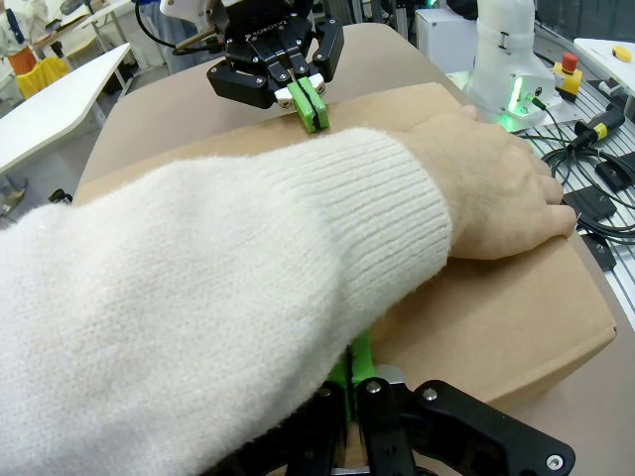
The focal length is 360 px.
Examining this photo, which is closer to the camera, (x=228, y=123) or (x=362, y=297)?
(x=362, y=297)

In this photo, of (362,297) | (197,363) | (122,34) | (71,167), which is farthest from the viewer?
(122,34)

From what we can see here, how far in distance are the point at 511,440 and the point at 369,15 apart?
2.726m

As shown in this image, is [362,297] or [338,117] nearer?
[362,297]

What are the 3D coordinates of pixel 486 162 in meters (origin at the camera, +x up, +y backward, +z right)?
(0.037, -0.153, 0.081)

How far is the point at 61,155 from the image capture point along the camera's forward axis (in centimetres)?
252.0

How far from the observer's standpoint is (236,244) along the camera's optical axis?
89 millimetres

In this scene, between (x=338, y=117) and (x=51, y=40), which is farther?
(x=51, y=40)

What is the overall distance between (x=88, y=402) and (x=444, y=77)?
54.8cm

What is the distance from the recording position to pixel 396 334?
0.536 feet

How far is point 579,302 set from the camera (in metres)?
0.148

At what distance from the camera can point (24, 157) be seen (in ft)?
2.302

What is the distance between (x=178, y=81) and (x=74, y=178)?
2192mm

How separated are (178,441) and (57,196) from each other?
1.444 metres

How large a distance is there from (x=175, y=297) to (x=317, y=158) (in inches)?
2.35

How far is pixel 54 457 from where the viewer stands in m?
0.056

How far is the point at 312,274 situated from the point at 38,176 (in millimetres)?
3366

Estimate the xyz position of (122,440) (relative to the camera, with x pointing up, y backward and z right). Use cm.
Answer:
(-4.6, -6.5, -4.4)

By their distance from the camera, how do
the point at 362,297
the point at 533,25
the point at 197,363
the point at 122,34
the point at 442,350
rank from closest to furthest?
the point at 197,363, the point at 362,297, the point at 442,350, the point at 533,25, the point at 122,34

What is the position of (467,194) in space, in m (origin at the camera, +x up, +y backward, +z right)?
(0.019, -0.136, 0.062)

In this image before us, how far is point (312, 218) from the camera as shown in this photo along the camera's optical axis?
0.096m

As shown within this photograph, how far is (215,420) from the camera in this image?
73 mm

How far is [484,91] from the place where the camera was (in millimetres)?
607
